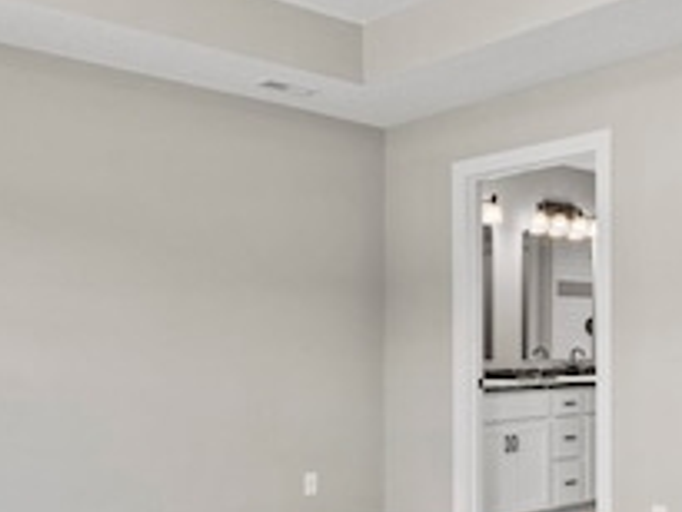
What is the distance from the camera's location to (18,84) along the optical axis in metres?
4.41

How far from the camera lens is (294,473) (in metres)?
5.08

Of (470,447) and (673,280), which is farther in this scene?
(470,447)

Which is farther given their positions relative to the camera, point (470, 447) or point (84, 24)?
point (470, 447)

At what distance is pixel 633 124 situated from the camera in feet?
13.5

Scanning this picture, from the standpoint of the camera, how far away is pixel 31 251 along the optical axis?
173 inches

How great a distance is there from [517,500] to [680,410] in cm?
178

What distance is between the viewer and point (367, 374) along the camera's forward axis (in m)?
5.42

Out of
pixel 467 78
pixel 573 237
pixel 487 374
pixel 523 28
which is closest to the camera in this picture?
pixel 523 28

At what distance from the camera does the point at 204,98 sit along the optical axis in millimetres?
4933

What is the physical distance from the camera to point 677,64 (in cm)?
394

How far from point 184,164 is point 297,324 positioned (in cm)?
98

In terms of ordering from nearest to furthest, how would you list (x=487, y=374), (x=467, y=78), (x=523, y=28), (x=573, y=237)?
(x=523, y=28), (x=467, y=78), (x=487, y=374), (x=573, y=237)

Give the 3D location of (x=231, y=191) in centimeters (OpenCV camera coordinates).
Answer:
(-50, -30, 500)

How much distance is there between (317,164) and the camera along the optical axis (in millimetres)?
5324

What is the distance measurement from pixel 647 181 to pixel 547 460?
2.17m

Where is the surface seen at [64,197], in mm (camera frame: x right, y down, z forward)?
(-1132, -228, 4493)

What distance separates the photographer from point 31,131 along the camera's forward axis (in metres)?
4.43

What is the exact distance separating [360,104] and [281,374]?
1.42m

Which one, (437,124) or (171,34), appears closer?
(171,34)

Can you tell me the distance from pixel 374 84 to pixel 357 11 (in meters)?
0.34

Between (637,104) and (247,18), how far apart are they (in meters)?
1.67

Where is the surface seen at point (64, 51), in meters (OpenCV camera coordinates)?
(-1.09, -0.82, 4.41)
